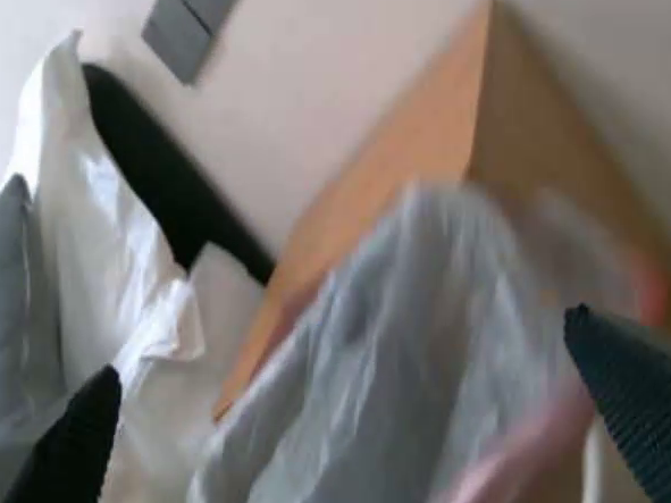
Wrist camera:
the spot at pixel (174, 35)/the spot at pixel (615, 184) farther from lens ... The spot at pixel (174, 35).
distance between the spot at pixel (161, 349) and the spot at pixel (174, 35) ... 0.35 m.
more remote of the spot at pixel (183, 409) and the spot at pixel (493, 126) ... The spot at pixel (183, 409).
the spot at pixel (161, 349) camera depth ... 0.73 m.
